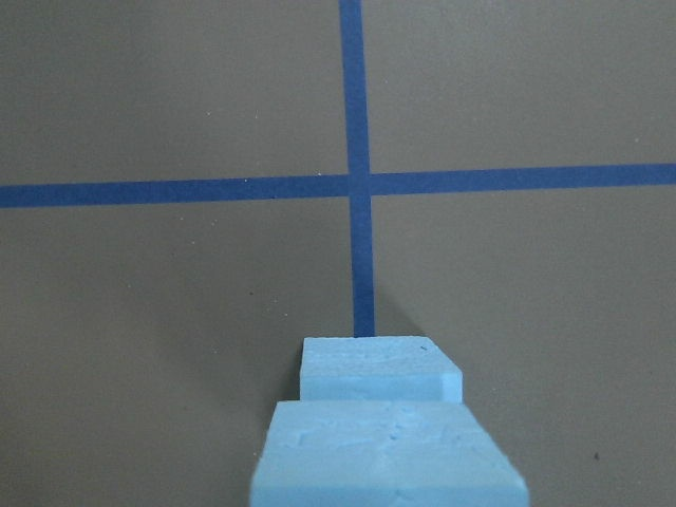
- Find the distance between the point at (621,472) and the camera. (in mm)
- Approx. 234 mm
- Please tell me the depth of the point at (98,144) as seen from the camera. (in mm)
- Approx. 216 mm
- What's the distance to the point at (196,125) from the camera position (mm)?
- Approx. 217 mm
